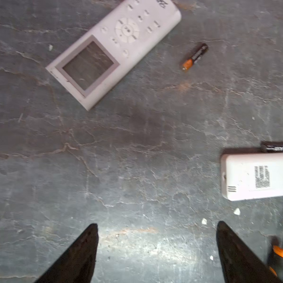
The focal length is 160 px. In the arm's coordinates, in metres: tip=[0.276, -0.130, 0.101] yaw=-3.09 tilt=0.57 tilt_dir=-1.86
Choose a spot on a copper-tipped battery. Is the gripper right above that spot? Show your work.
Copper-tipped battery: at (195, 57)
Going straight down, the gripper lands at: (138, 192)
Error right in the image ≈ 0.069 m
Error up in the image ≈ 0.156 m
Image right, in the arm's axes = (cos(yaw), sin(yaw)) = (cos(-3.09), sin(-3.09)) = (-0.999, -0.052)
Image up, in the arm's axes = (-sin(yaw), cos(yaw)) = (0.052, -0.999)
Move = error right · image right + error up · image up = 0.069 · (-0.999, -0.052) + 0.156 · (0.052, -0.999) = (-0.061, -0.159) m
New position = tip + move = (0.276, -0.130) + (-0.061, -0.159) = (0.215, -0.289) m
Distance to move = √((-0.061)² + (-0.159)²) = 0.170 m
Lined up (within 0.02 m)? 0.170 ≥ 0.02, so no
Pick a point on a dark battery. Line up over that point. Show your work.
Dark battery: at (276, 147)
Going straight down, the gripper lands at: (138, 192)
Error right in the image ≈ 0.187 m
Error up in the image ≈ 0.049 m
Image right, in the arm's axes = (cos(yaw), sin(yaw)) = (cos(-3.09), sin(-3.09)) = (-0.999, -0.052)
Image up, in the arm's axes = (-sin(yaw), cos(yaw)) = (0.052, -0.999)
Move = error right · image right + error up · image up = 0.187 · (-0.999, -0.052) + 0.049 · (0.052, -0.999) = (-0.184, -0.059) m
New position = tip + move = (0.276, -0.130) + (-0.184, -0.059) = (0.092, -0.189) m
Distance to move = √((-0.184)² + (-0.059)²) = 0.193 m
Already lined up (within 0.02 m)? 0.193 ≥ 0.02, so no
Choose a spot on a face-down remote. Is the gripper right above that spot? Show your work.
Face-down remote: at (258, 176)
Going straight down, the gripper lands at: (138, 192)
Error right in the image ≈ 0.148 m
Error up in the image ≈ 0.015 m
Image right, in the arm's axes = (cos(yaw), sin(yaw)) = (cos(-3.09), sin(-3.09)) = (-0.999, -0.052)
Image up, in the arm's axes = (-sin(yaw), cos(yaw)) = (0.052, -0.999)
Move = error right · image right + error up · image up = 0.148 · (-0.999, -0.052) + 0.015 · (0.052, -0.999) = (-0.147, -0.023) m
New position = tip + move = (0.276, -0.130) + (-0.147, -0.023) = (0.129, -0.153) m
Distance to move = √((-0.147)² + (-0.023)²) = 0.149 m
Lined up (within 0.02 m)? 0.149 ≥ 0.02, so no
